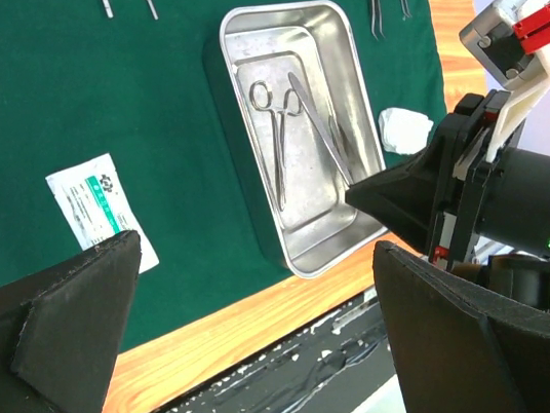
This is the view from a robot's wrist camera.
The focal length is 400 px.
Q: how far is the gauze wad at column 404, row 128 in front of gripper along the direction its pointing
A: The gauze wad at column 404, row 128: 29.8 centimeters.
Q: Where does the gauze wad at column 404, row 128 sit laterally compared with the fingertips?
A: 17.5 centimeters right, roughly.
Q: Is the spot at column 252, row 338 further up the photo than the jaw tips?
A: No.
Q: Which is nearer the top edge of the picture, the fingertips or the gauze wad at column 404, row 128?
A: The gauze wad at column 404, row 128 is nearer the top of the picture than the fingertips.
